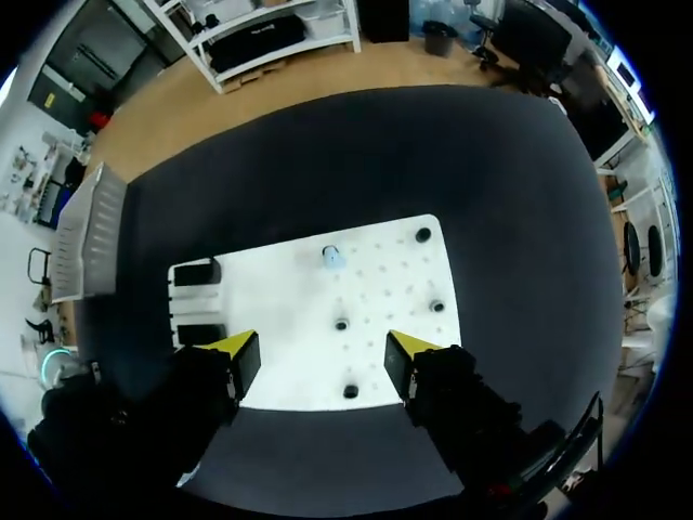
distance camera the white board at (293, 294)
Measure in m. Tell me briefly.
0.198 meters, roughly.
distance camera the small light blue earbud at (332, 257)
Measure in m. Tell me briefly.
0.182 meters, roughly.
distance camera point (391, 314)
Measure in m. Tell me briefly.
0.180 meters, roughly.
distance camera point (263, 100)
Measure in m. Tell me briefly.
1.242 meters, roughly.
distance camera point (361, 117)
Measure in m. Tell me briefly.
0.230 meters, roughly.
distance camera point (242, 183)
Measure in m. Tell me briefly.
0.238 meters, roughly.
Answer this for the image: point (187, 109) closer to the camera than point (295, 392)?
nope
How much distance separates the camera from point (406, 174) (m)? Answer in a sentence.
The camera is 0.207 meters from point (406, 174).
